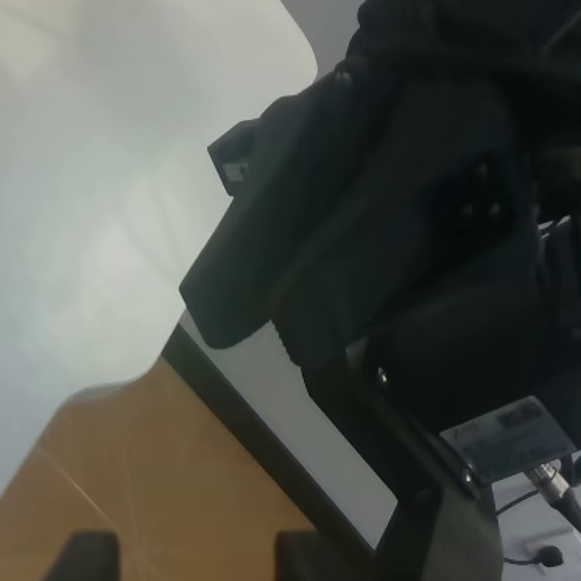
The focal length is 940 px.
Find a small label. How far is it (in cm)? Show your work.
Location: (508, 433)
Endpoints: (463, 460), (556, 421)
Apparent size = √((556 - 463)² + (460 - 421)²) = 101 px
Actual size ≈ 4.8 cm
Distance from the camera = focal length · actual size / apparent size = 940 · 4.8 / 101 = 44.7 cm
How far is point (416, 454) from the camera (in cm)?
44.1
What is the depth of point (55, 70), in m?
0.417
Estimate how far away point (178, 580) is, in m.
1.481
